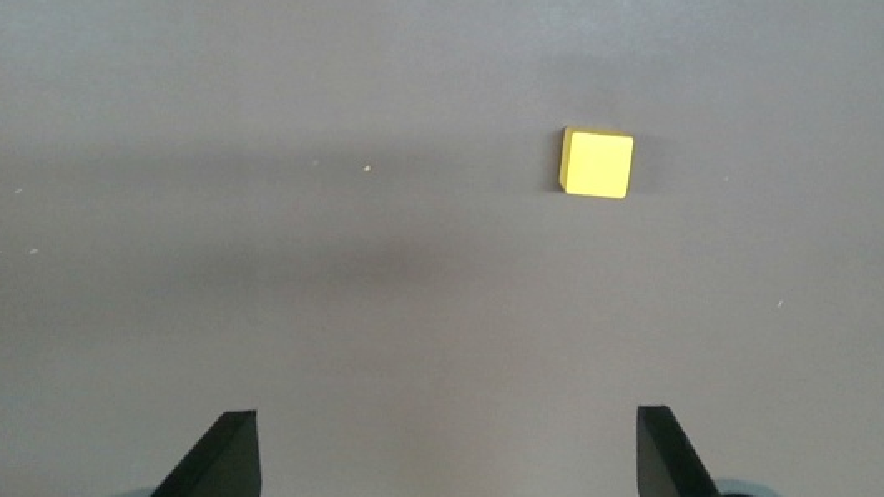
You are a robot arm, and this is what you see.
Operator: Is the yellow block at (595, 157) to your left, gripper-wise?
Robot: nope
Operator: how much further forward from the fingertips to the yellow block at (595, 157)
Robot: 35.8 cm more.
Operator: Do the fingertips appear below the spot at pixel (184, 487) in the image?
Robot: Nope.
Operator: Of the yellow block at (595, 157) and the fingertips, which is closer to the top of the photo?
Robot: The yellow block at (595, 157) is closer to the top edge than the fingertips.
